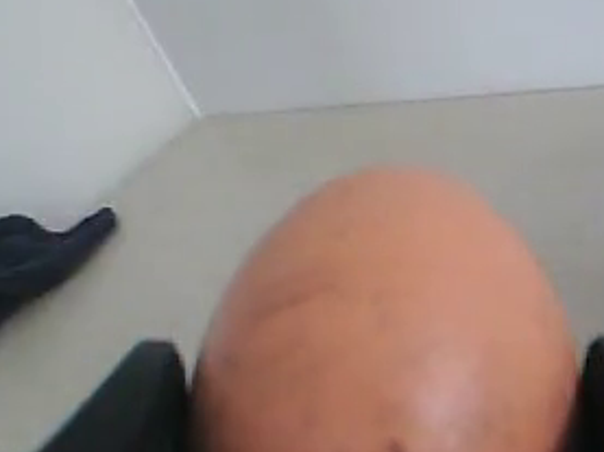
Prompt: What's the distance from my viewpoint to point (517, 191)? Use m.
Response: Approx. 0.663 metres

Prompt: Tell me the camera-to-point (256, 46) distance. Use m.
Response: Approx. 0.934 metres

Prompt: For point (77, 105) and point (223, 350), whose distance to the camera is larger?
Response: Point (77, 105)

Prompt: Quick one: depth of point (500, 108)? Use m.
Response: Approx. 0.781 metres

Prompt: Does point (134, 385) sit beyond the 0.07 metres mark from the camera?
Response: Yes

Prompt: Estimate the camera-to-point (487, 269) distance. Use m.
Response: Approx. 0.107 metres

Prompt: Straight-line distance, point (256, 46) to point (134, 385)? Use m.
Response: Approx. 0.844 metres

